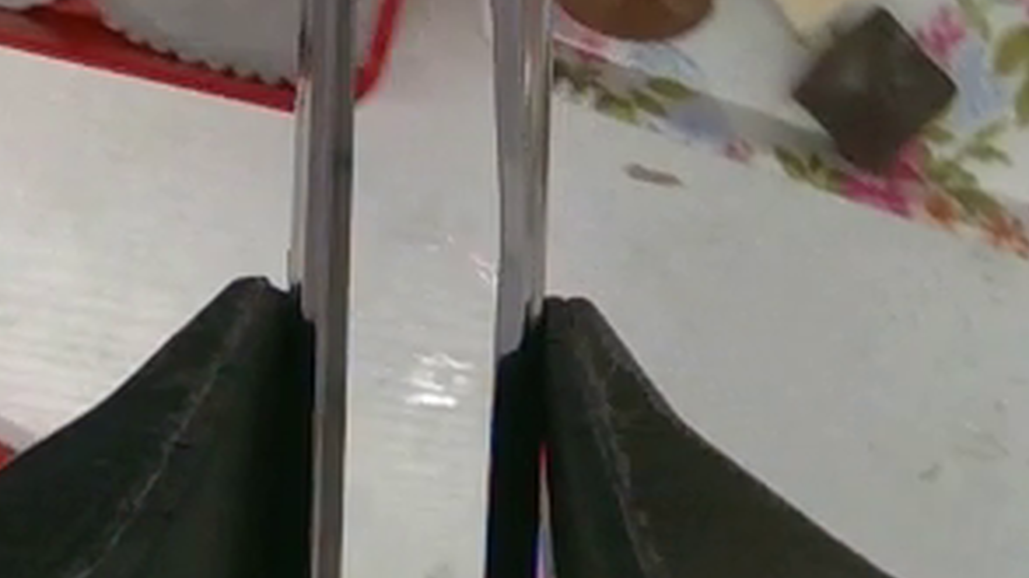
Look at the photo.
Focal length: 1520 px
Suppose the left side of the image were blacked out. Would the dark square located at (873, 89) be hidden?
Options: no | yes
no
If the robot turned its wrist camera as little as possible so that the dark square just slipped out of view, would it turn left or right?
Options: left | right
left
